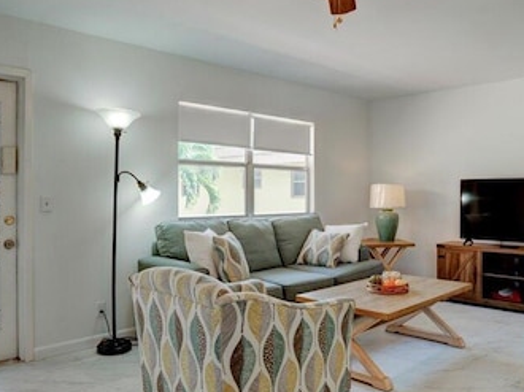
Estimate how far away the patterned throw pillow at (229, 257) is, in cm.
369.5
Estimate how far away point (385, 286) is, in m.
3.37
